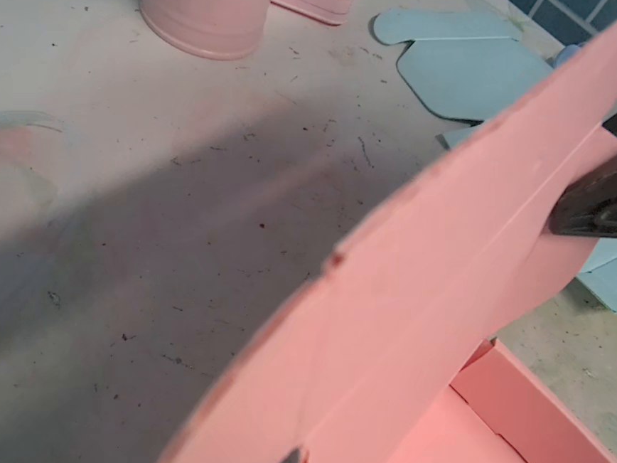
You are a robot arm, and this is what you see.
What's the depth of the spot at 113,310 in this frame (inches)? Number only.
8.8
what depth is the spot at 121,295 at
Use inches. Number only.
9.1
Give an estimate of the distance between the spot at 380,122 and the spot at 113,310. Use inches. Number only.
9.8
